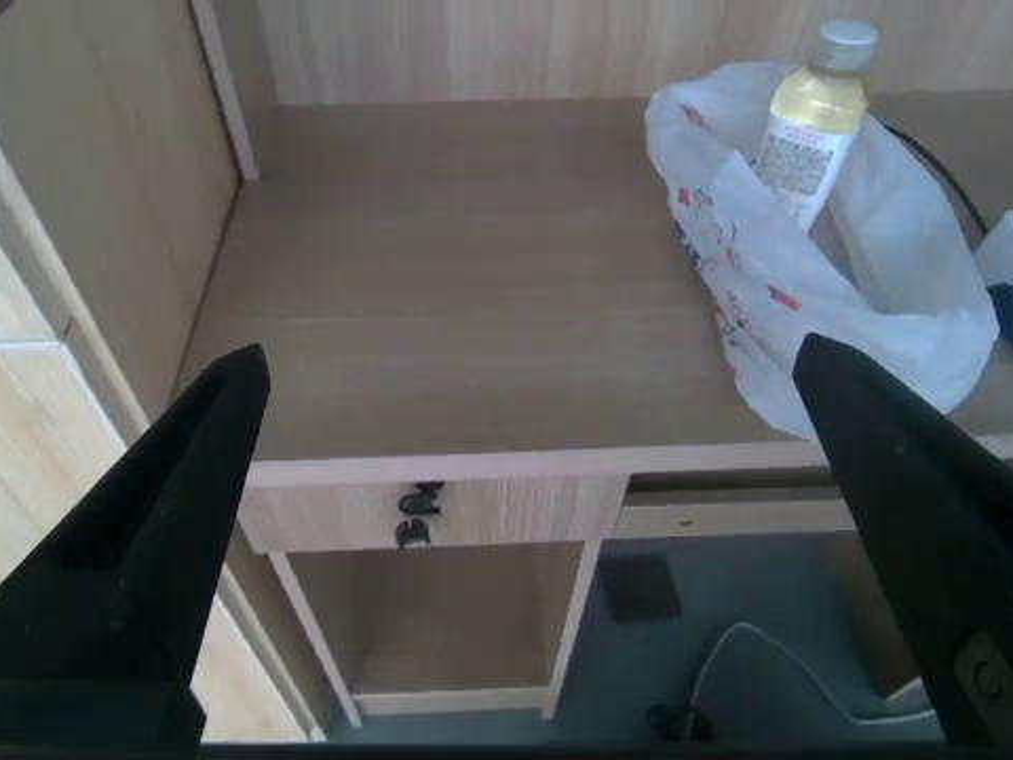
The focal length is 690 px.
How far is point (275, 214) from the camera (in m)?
0.60
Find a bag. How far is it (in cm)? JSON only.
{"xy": [902, 214], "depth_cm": 53.7}
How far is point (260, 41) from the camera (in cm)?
65.8
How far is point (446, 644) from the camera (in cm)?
94.1
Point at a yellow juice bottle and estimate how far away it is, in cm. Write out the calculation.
Position in the image: (817, 106)
Opposite edges: (775, 99), (856, 135)
Apparent span = sqrt((856 - 775)**2 + (135 - 99)**2) = 89 px
True span ~ 6.1 cm
Distance = focal length * true span / apparent span = 690 * 6.1 / 89 = 47.3 cm
